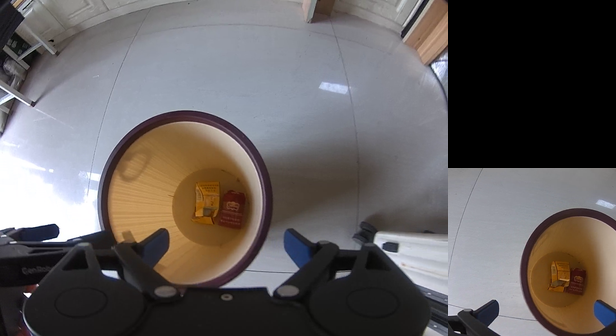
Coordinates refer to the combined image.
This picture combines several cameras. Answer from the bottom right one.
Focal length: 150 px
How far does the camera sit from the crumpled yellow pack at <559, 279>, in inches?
17.9 in.

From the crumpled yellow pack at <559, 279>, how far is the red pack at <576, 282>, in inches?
2.3 in.

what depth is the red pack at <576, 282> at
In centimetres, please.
46.6 cm.

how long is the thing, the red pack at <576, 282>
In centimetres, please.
8.5 cm.

